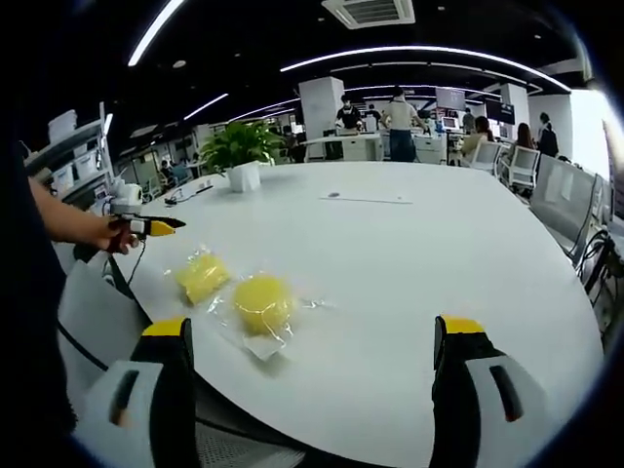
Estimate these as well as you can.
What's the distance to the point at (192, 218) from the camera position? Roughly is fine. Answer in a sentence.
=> The distance between the lens and the point at (192, 218) is 27 inches.
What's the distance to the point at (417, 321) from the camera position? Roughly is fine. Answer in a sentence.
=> The distance between the lens and the point at (417, 321) is 9 inches.
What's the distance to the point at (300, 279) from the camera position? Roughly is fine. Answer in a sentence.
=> The distance between the lens and the point at (300, 279) is 13 inches.
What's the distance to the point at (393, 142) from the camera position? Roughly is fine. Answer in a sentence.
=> The distance between the lens and the point at (393, 142) is 98 inches.
